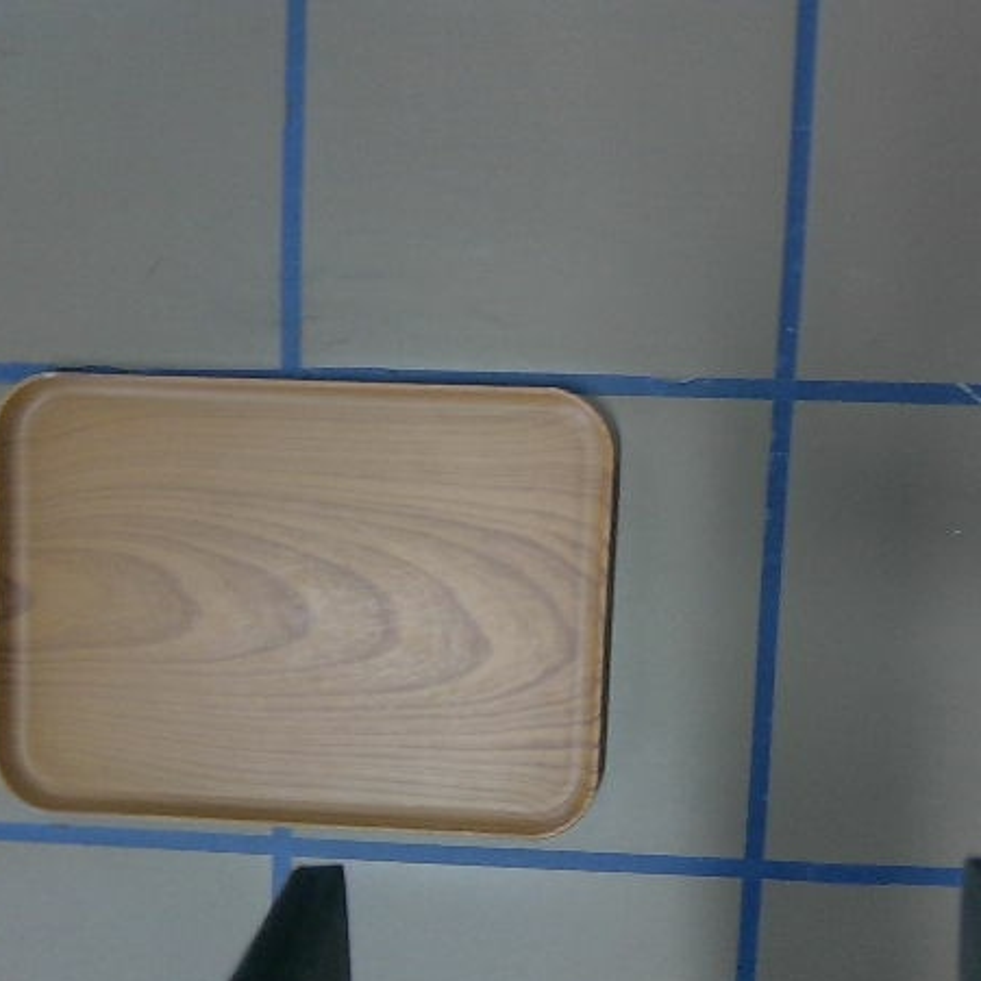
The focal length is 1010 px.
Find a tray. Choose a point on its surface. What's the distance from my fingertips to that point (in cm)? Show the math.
Where the fingertips would meet: at (647, 887), depth ≈ 16.0 cm
Tray: at (294, 599), depth ≈ 51.3 cm
Ahead = object depth − fingertip depth = 51.3 − 16.0 = 35.3 cm
Right of the fingertips ≈ -15.2 cm
Down from the fingertips ≈ -2.0 cm
Straight-line distance = √(ahead² + right² + down²) = √(35.3² + (-15.2)² + (-2.0)²) = 38.5 cm
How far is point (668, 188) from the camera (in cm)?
48.7
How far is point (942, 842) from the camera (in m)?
0.510
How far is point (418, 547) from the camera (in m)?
0.507
